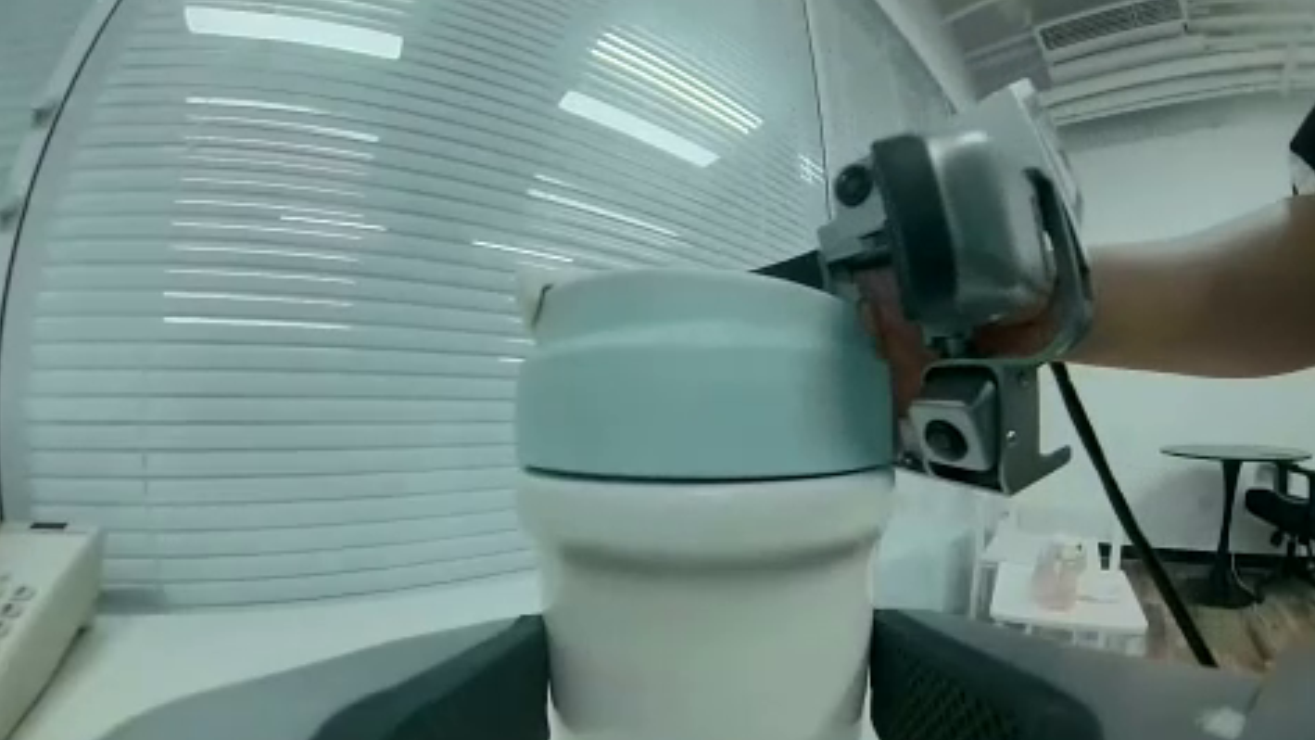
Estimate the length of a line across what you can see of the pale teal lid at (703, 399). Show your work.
Real span ≈ 3.2 cm
Edge pixels: (703, 274), (703, 482)
Apparent span = 482 - 274 = 208 px
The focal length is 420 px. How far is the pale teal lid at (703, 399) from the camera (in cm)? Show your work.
Depth = focal length · real span / apparent span = 420 · 3.2 / 208 = 6.5 cm
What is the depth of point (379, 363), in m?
0.333
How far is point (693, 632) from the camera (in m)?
0.062
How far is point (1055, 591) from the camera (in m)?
0.945
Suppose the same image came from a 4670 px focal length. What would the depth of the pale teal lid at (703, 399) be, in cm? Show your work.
Depth = focal length · real span / apparent span = 4670 · 3.2 / 208 = 71.8 cm
